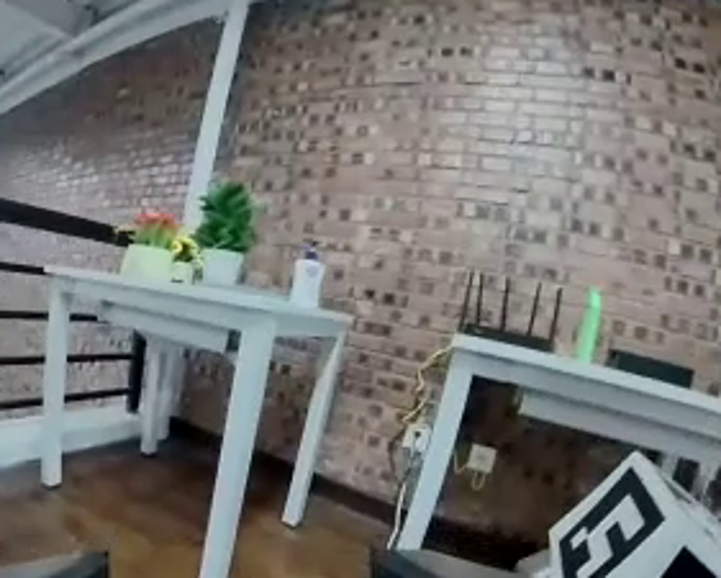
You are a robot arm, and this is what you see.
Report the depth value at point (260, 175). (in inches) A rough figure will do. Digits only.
70
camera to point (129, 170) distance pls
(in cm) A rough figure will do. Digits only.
210
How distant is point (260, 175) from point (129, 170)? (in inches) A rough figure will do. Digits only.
39
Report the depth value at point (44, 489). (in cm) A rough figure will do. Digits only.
89
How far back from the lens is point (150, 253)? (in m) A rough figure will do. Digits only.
0.83
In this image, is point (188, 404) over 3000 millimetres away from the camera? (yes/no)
No.
